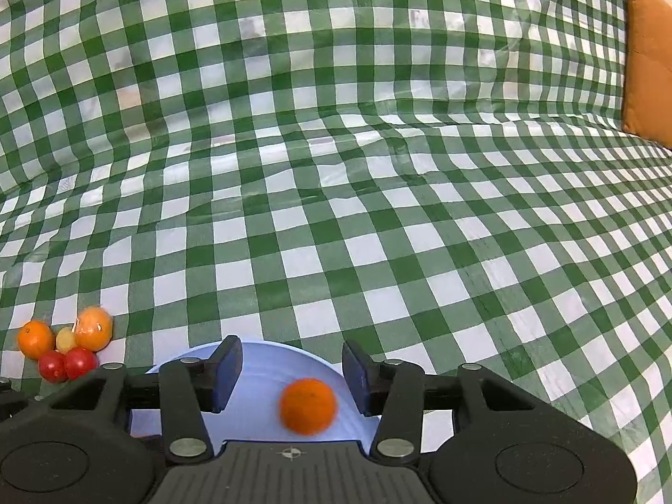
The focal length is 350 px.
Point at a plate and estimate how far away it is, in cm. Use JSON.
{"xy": [258, 357], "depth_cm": 24.5}
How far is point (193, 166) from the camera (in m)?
0.419
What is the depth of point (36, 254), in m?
0.346
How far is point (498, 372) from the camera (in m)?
0.236
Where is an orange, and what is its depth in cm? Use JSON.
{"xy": [308, 405], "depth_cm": 20.8}
